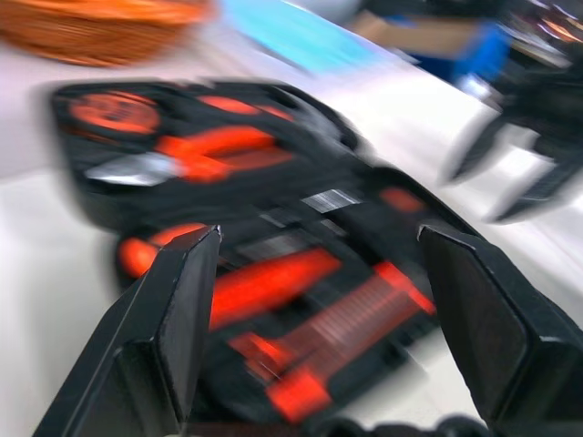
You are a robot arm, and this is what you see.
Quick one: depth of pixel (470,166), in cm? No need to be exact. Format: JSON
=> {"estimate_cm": 28}
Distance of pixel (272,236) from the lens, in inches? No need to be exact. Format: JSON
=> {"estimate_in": 8}
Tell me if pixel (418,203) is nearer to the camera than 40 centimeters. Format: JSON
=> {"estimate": true}
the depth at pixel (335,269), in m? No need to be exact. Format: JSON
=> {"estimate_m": 0.20}
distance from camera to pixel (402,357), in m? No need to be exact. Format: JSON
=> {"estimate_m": 0.17}
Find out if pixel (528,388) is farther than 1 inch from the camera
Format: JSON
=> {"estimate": true}
